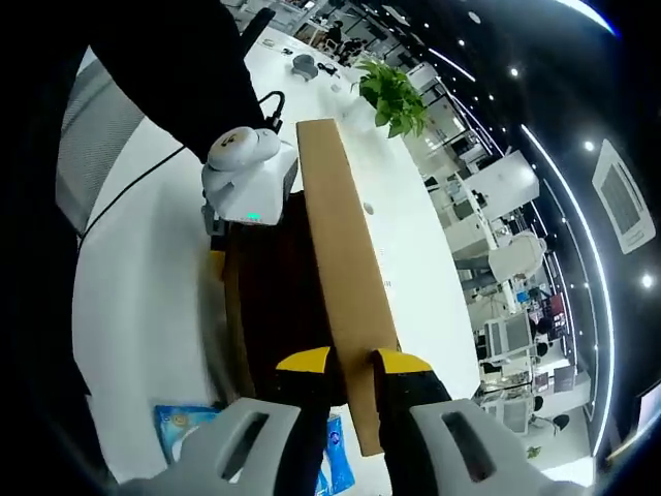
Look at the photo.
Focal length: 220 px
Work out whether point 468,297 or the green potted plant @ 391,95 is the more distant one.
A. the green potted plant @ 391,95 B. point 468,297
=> B. point 468,297
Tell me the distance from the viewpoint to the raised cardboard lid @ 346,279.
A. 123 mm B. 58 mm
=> A. 123 mm
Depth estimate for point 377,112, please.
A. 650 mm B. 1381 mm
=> A. 650 mm
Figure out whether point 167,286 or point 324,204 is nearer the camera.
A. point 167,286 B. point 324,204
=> B. point 324,204
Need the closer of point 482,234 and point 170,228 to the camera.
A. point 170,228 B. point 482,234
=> A. point 170,228
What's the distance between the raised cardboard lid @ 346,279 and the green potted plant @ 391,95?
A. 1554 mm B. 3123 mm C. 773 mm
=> C. 773 mm
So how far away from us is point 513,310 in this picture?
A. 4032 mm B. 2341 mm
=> B. 2341 mm
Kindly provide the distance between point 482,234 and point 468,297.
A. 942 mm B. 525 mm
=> A. 942 mm
